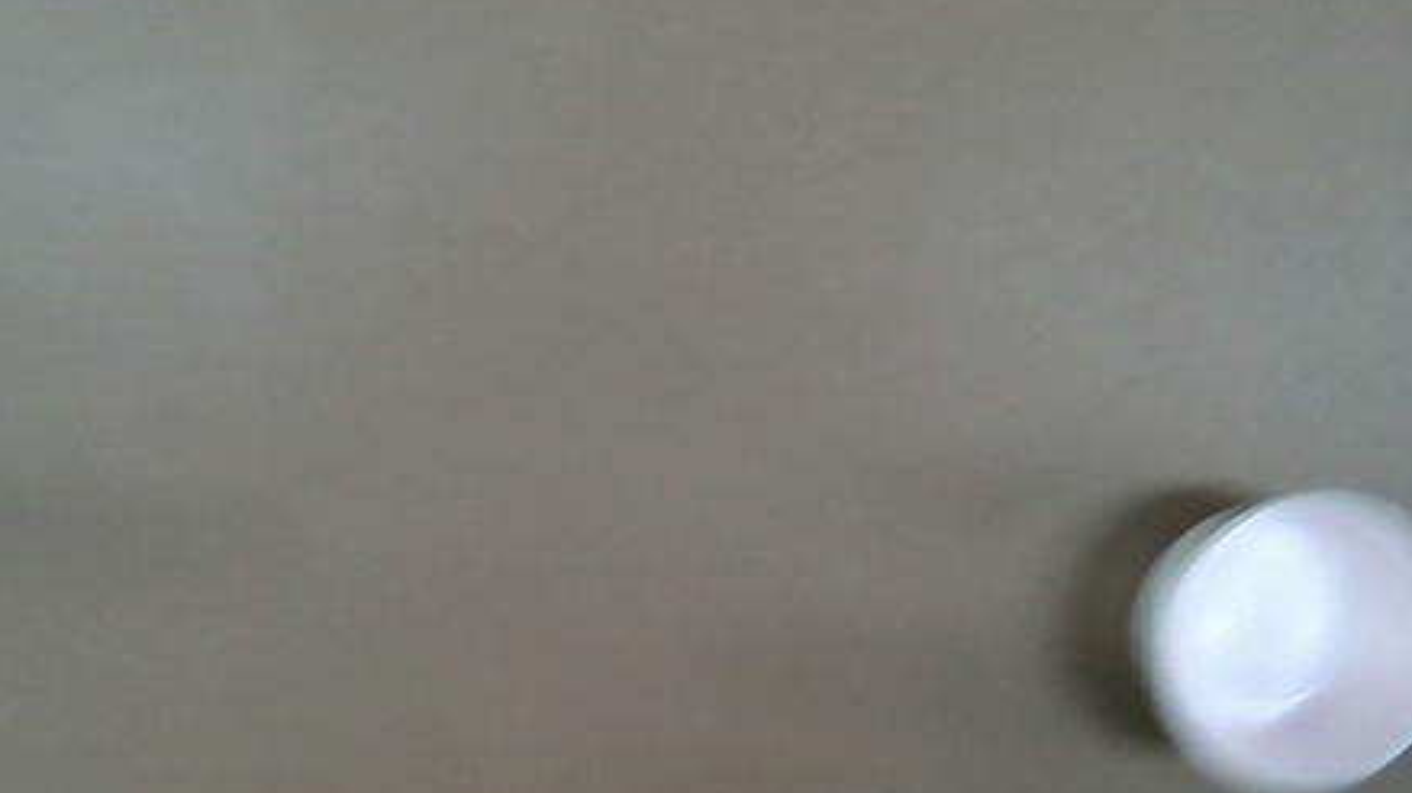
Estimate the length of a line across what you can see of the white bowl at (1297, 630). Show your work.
Actual size ~ 12.1 cm
Edge pixels: (1256, 505), (1357, 781)
Apparent size = sqrt((1357 - 1256)**2 + (781 - 505)**2) = 294 px
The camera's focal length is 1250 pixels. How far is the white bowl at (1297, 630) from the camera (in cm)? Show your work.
Distance from the camera = focal length * actual size / apparent size = 1250 * 12.1 / 294 = 51.4 cm
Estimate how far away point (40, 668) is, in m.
0.518
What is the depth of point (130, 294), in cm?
50.6
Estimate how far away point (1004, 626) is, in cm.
53.5
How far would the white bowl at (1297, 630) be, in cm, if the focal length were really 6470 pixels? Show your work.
Distance from the camera = focal length * actual size / apparent size = 6470 * 12.1 / 294 = 266.3 cm
